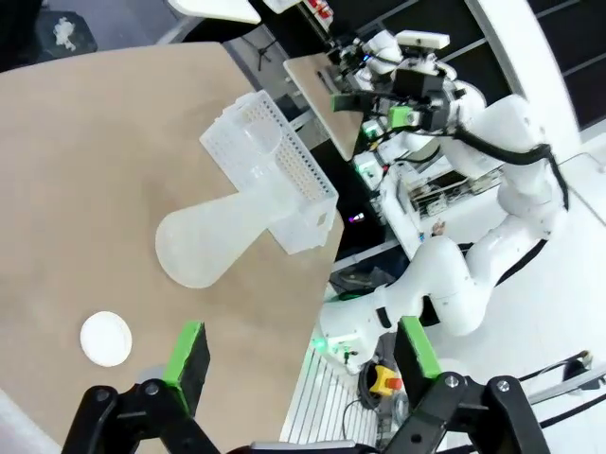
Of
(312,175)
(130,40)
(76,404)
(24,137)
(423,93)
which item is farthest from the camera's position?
(130,40)

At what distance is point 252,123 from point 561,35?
4.61m

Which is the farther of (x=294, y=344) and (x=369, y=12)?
(x=369, y=12)

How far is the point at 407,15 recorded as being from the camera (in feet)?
11.07

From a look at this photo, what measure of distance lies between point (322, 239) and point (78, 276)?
0.41 m

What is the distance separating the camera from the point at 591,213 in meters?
2.68

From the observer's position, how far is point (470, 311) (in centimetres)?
66.3

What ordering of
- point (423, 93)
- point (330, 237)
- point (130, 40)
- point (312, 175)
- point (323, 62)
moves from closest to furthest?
point (423, 93) < point (312, 175) < point (330, 237) < point (130, 40) < point (323, 62)

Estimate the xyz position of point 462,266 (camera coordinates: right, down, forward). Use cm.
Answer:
(34.6, 7.0, 67.5)

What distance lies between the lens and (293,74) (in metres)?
1.56

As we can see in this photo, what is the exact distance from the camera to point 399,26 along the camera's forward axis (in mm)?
3482

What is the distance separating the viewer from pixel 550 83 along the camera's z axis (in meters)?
3.13

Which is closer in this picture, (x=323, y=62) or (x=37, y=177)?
(x=37, y=177)

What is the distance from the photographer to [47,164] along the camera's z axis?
296 millimetres

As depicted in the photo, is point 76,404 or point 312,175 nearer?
point 76,404

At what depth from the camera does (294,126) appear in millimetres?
1736

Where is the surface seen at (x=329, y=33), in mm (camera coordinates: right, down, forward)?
(341, -2400, 3620)

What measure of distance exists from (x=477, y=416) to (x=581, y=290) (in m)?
3.26

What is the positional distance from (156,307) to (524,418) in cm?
36.3

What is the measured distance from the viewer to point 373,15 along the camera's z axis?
3.46 metres

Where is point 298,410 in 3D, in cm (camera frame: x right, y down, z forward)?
(-0.4, 38.2, 67.6)

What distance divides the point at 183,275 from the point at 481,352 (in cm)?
298.0

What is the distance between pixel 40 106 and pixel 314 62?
200.4 centimetres
